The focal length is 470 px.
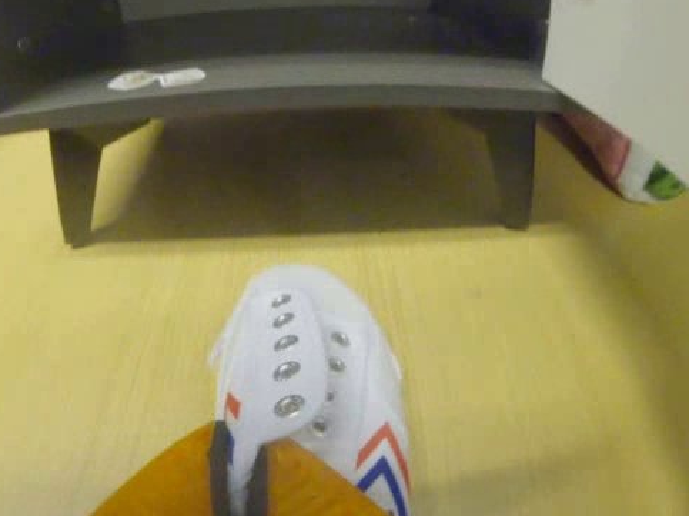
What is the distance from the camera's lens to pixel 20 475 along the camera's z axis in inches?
7.02

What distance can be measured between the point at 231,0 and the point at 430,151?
0.295m

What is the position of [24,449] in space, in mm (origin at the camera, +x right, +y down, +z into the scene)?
(-166, 124, 190)

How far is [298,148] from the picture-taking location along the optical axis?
0.430 m

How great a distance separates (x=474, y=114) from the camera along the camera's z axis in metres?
0.329

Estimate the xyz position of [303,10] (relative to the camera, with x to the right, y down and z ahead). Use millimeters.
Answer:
(-31, -302, 434)

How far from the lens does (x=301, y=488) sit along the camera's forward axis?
0.109 meters

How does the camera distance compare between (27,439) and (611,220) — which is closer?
(27,439)

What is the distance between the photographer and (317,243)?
0.332m

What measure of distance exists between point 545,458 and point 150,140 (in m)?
0.450

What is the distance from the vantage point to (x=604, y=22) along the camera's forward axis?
0.185m

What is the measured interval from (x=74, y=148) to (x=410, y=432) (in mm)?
302

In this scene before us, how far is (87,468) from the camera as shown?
19.2cm

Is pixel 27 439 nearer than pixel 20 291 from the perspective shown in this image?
Yes

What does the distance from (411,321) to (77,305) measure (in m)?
0.215

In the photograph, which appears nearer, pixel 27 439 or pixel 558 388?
pixel 27 439

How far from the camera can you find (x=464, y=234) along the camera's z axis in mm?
348

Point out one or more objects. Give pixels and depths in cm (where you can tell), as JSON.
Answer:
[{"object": "grey shoe cabinet", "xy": [261, 86], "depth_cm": 22.7}, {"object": "white shoe", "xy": [320, 361]}]
